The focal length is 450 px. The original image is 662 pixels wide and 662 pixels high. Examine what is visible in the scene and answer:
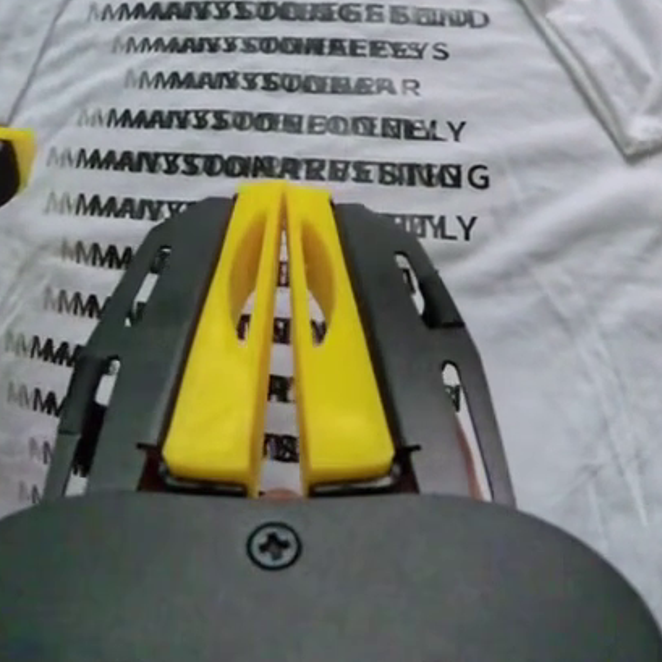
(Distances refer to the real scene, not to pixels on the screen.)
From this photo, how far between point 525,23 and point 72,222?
31.5 cm

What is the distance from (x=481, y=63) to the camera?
0.767ft

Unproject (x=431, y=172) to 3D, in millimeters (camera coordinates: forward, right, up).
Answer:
(232, 56, 84)

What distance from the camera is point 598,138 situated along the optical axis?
0.23m

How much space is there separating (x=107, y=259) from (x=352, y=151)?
0.495ft

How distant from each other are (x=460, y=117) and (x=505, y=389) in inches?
5.95

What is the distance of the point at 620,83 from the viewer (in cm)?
22.3

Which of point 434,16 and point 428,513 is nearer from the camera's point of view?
point 428,513

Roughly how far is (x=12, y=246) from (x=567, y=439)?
1.087 ft

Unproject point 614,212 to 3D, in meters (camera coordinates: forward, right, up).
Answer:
(0.224, 0.162, 0.057)

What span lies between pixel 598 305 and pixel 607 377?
0.04 m

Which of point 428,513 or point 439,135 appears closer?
point 428,513

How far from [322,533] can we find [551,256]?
0.22 meters

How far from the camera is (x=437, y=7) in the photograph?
0.24 metres

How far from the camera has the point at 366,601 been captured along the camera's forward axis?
0.167ft

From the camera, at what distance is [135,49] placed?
0.774 ft

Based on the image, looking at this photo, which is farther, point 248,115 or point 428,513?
point 248,115

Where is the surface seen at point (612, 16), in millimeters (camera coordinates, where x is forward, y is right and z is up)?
(228, 205, 200)

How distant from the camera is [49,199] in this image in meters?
0.23

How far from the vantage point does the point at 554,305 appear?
0.739 feet

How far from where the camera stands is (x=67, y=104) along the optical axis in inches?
9.14
